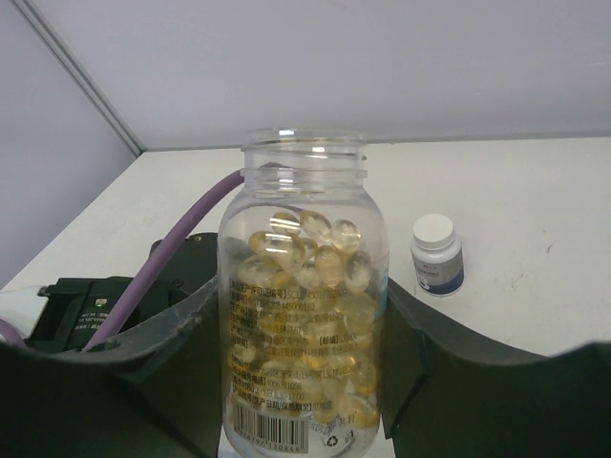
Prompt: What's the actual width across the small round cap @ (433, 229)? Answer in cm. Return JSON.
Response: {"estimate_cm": 3.7}

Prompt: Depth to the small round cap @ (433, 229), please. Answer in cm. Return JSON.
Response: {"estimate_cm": 36.3}

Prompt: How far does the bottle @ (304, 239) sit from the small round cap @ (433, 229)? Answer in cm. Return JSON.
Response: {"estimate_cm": 29.9}

